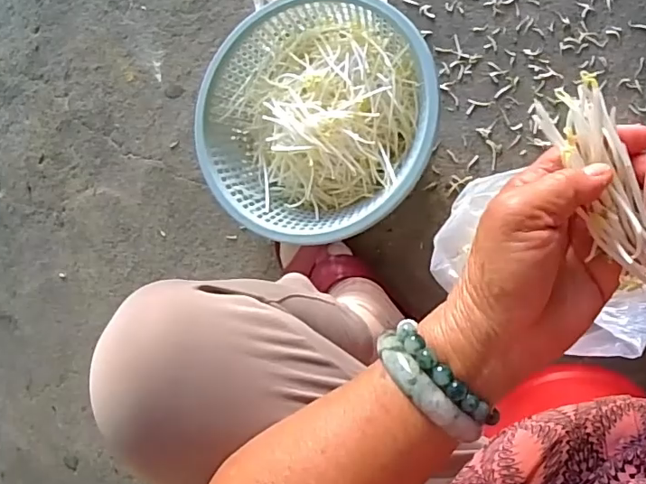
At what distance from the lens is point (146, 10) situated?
85.0 centimetres

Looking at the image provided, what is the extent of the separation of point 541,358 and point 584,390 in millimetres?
441

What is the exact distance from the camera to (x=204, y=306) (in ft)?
1.046

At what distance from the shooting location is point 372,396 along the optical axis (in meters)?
0.259

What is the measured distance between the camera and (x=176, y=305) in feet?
1.023

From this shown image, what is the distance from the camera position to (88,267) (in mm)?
929

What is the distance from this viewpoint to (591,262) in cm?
26.0

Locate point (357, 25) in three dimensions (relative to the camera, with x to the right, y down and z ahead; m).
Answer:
(0.027, -0.257, 0.633)

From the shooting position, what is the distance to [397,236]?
704 mm

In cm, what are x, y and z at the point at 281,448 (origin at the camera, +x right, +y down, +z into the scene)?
(-2.6, 10.1, 26.7)

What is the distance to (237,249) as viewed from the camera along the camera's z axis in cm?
78.8

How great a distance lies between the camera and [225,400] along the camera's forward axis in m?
0.292

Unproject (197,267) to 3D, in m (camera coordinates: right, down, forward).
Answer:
(-0.191, 0.034, 0.819)
